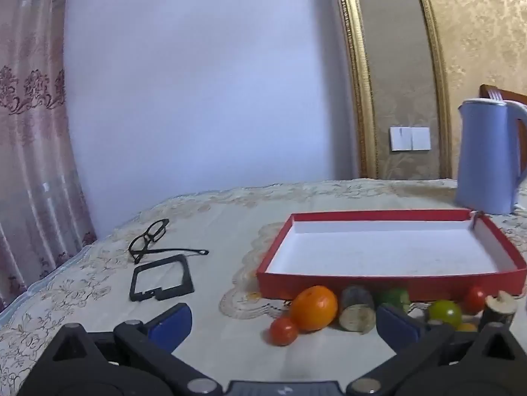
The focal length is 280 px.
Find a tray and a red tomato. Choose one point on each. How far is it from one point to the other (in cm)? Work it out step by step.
Tray: at (437, 253), depth ≈ 34.7 cm
Red tomato: at (283, 329), depth ≈ 23.5 cm
Gap in the image plane ≈ 22.1 cm
Depth gap = 34.7 − 23.5 = 11.2 cm
Total distance = √(gap in the image plane² + depth gap²) = √(22.1² + 11.2²) = 24.8 cm
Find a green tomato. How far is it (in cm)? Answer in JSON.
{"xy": [445, 311], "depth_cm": 20.9}
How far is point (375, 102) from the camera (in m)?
0.895
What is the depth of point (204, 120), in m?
0.988
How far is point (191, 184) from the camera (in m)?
1.073
